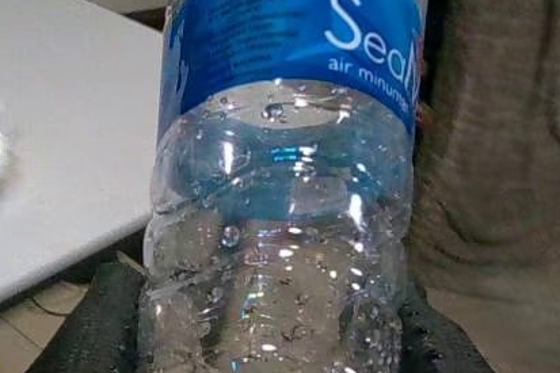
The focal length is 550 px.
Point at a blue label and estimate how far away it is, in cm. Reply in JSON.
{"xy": [290, 10], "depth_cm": 8.5}
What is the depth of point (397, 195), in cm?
8.7
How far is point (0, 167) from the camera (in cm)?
30.2
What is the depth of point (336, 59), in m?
0.084
